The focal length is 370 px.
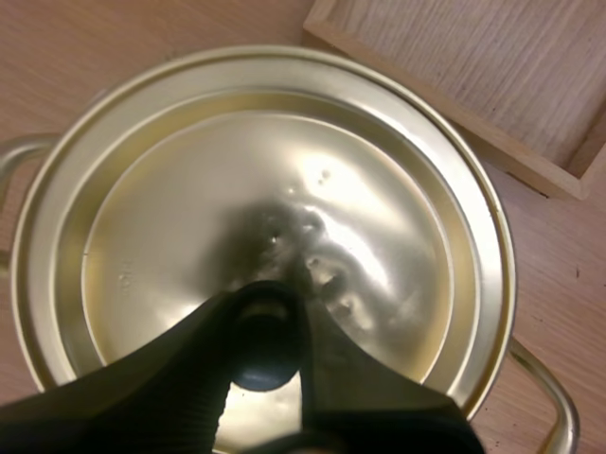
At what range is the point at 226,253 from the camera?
0.14 metres

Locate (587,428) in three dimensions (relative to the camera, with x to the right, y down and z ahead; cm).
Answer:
(17.3, 12.7, 22.8)

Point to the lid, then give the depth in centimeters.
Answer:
(190, 209), 13.2 centimeters

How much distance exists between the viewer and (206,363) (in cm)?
9.6

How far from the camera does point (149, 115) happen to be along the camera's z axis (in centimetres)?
11.9

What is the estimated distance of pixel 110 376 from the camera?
71 millimetres

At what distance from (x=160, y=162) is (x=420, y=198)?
9.2cm

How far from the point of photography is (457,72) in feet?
0.61

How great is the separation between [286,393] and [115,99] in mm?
121

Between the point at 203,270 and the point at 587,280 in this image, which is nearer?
the point at 203,270

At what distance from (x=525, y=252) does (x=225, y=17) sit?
20.7 cm

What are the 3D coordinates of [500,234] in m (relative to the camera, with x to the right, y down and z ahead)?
(0.066, 0.003, 0.127)

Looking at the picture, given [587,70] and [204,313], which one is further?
[587,70]

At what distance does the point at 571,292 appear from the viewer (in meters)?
0.21

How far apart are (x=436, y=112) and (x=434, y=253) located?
0.163 feet

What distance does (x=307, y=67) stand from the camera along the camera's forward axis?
116mm

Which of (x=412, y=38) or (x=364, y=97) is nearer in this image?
(x=364, y=97)

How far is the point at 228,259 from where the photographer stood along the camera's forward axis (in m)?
0.14
